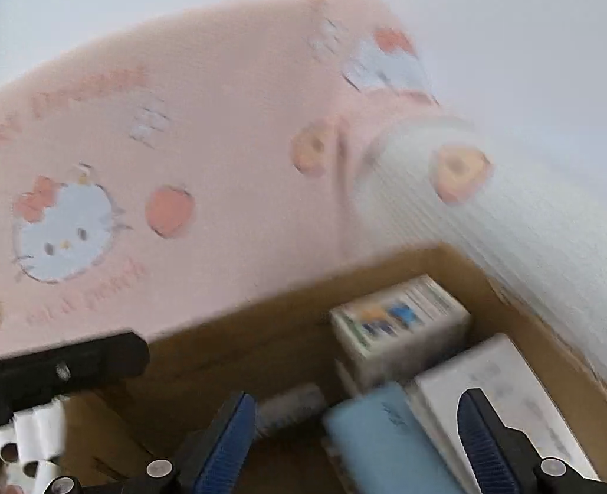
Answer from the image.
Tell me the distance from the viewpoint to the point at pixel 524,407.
17.5 cm

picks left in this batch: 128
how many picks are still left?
There are 128 picks left in this batch.

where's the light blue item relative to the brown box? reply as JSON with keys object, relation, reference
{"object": "light blue item", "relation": "in", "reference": "brown box"}

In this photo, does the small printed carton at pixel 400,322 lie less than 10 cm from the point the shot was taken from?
nope

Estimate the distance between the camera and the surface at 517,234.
22.1 cm

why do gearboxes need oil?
Oil cuts friction and wear between the gear teeth and helps carry heat away.

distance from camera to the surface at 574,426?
15.3 cm

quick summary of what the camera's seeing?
A gripper is reaching over an open brown box holding a few small packages, with a pink cartoon-print cloth behind it.

